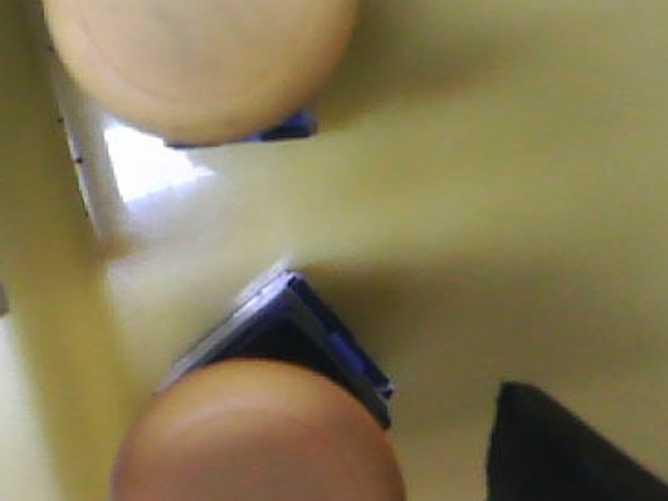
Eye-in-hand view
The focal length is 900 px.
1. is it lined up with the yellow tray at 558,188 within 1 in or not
no
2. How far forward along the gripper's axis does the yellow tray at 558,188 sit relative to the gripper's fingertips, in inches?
3.1 in
